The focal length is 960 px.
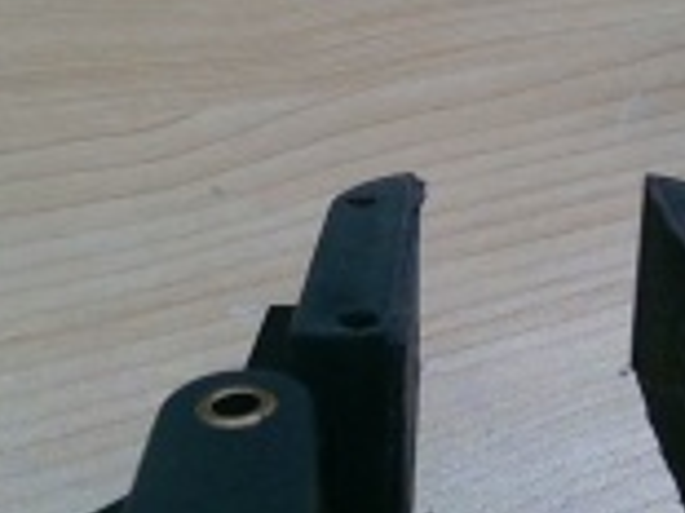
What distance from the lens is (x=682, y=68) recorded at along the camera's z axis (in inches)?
8.94

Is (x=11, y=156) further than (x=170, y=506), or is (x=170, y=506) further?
(x=11, y=156)

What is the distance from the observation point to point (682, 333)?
88 mm

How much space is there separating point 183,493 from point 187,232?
121mm

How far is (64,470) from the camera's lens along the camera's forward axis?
0.481 feet

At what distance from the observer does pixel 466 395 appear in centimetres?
15.8

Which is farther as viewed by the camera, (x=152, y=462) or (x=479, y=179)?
(x=479, y=179)

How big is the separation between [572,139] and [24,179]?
4.42 inches

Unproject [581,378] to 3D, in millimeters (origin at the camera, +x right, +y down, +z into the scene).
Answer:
(41, 21, 161)

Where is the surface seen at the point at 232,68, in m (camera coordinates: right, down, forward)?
(-0.024, -0.042, 0.218)

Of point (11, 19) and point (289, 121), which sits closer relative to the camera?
point (289, 121)

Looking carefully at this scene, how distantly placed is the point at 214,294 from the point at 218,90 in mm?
59

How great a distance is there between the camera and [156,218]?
0.18 m

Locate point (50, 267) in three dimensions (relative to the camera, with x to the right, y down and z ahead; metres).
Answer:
(-0.050, 0.002, 0.174)

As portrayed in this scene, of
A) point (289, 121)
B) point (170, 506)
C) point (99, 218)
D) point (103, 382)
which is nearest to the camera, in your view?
point (170, 506)

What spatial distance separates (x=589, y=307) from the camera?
0.564 ft

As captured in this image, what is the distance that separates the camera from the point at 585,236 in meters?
0.18

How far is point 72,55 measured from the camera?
0.716ft

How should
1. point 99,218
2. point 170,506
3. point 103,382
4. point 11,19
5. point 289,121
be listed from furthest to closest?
1. point 11,19
2. point 289,121
3. point 99,218
4. point 103,382
5. point 170,506

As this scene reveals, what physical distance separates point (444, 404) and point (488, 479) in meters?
0.01

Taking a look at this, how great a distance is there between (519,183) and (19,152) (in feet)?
0.33

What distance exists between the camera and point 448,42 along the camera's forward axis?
9.05 inches

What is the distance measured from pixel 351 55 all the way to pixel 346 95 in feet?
0.05
